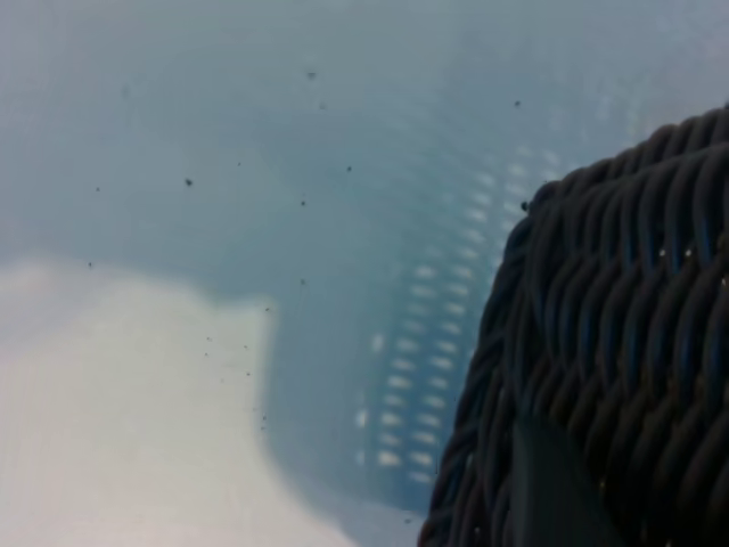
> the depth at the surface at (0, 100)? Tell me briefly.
Close to 184 mm.
